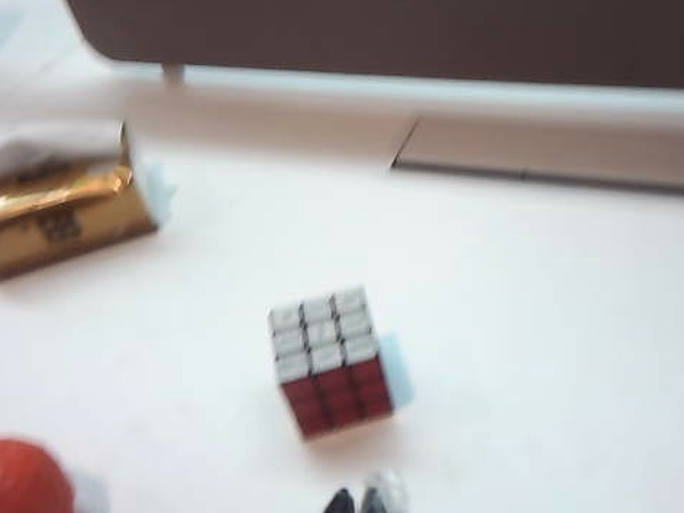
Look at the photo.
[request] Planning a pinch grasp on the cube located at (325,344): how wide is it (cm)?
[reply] Around 5.6 cm across.
